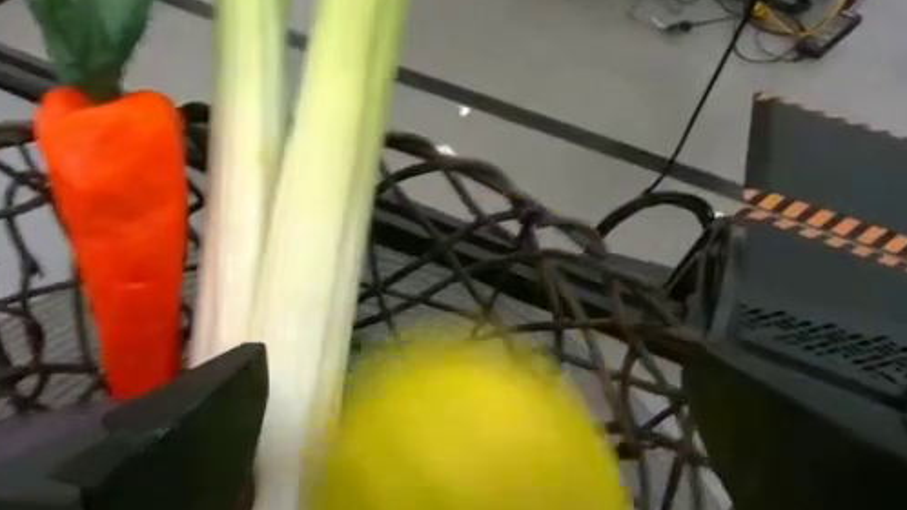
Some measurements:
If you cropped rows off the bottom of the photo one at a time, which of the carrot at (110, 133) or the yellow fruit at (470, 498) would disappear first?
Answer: The yellow fruit.
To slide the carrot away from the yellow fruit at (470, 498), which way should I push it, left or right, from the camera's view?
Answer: Left.
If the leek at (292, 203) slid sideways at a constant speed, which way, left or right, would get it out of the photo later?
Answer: Right.
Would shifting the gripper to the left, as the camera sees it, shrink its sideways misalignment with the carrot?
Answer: Yes.
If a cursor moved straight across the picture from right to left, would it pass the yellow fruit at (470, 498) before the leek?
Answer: Yes.
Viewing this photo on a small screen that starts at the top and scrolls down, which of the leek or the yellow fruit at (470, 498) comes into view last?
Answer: The yellow fruit.
